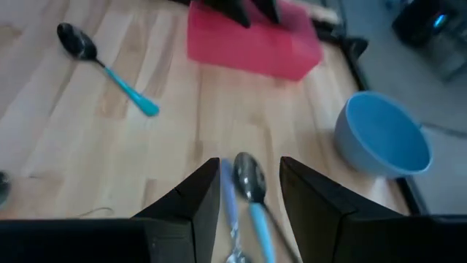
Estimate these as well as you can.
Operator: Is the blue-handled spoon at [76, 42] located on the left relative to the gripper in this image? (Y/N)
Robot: Y.
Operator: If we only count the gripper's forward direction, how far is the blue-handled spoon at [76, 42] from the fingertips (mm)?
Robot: Roughly 272 mm ahead of the tips.
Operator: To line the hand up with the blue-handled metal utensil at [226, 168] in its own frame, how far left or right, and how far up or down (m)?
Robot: It's 0.019 m left and 0.108 m down.
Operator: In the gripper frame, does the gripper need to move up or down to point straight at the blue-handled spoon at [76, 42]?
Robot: It's up in the gripper's frame.
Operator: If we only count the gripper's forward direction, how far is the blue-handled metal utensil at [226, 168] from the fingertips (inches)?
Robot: That'd be 7.4 in.
